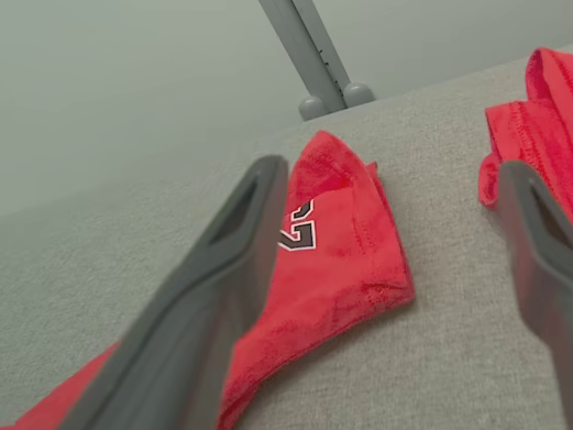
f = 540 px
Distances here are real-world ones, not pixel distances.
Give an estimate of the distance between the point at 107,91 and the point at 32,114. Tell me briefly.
Looks like 14.7 cm.
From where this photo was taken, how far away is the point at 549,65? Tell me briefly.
The point at 549,65 sits about 22.7 cm away.
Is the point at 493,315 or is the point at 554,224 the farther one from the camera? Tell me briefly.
I'd go with the point at 493,315.
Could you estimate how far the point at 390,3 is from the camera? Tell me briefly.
About 63.9 cm from the camera.
